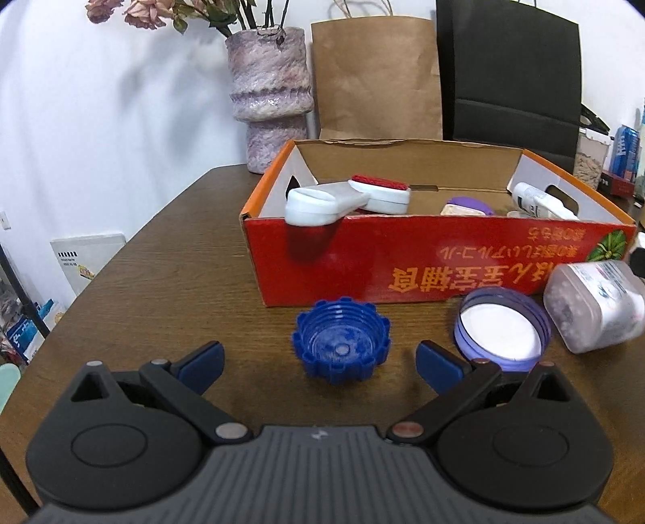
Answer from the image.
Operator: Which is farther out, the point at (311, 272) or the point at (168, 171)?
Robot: point at (168, 171)
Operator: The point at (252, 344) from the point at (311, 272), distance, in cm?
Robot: 6.0
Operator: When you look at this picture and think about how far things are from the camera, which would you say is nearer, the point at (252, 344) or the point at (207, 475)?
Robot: point at (207, 475)
